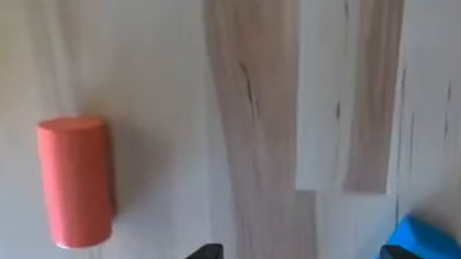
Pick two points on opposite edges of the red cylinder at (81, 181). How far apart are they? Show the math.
Real size ≈ 3.1 cm
Endpoints: (44, 185), (112, 179)
Size in the image = √((112 − 44)² + (185 − 179)²) = 68 px
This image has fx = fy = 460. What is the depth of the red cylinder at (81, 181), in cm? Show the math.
Depth = focal length × real size ÷ size in the image = 460 × 3.1 ÷ 68 = 21.0 cm
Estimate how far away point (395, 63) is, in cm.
19.8
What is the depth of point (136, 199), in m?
0.236
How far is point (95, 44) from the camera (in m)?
0.213
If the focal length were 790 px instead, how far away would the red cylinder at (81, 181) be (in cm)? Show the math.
Depth = focal length × real size ÷ size in the image = 790 × 3.1 ÷ 68 = 36.0 cm
